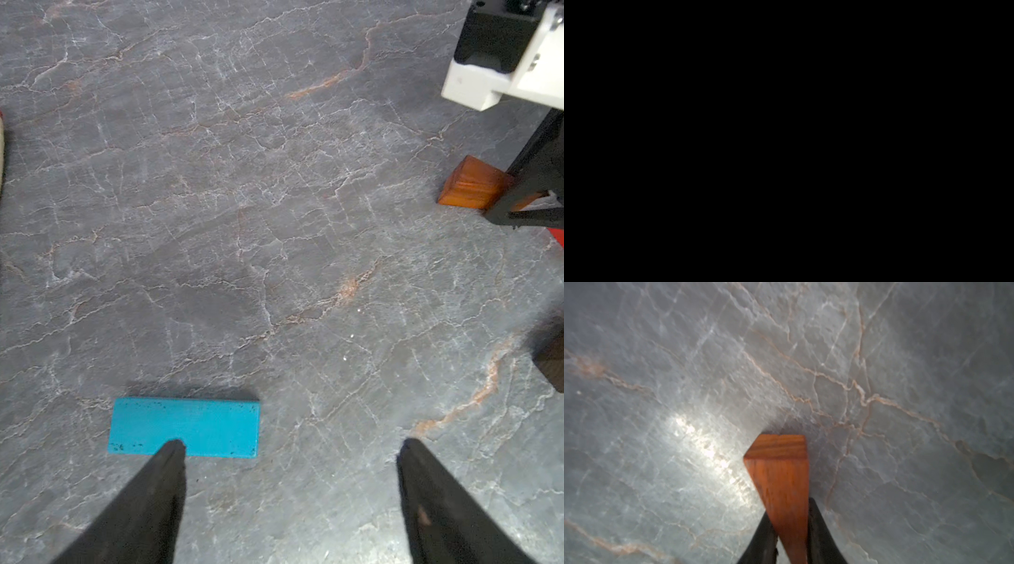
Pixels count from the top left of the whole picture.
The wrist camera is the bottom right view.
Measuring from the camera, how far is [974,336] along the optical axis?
7.3 cm

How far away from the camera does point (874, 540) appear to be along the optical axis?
0.097m

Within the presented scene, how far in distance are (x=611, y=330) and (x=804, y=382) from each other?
0.329 ft

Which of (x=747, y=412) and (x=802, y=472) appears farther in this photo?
(x=747, y=412)

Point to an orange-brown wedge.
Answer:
(778, 471)

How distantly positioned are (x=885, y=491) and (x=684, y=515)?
0.401 feet

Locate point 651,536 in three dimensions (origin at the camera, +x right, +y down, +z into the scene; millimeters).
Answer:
(-90, 71, 103)

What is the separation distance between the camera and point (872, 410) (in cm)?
8.2

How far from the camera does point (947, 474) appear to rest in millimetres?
87

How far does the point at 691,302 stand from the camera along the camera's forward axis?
0.075 metres

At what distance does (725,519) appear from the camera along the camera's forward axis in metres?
0.098

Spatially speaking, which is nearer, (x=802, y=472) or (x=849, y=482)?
(x=802, y=472)

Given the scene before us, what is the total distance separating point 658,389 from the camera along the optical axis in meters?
0.084

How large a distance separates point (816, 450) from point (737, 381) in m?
0.054

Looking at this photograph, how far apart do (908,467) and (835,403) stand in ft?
0.175

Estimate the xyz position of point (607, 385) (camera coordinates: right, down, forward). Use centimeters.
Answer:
(-9.8, -1.8, 8.5)

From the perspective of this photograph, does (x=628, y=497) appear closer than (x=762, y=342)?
No

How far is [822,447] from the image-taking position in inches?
3.40
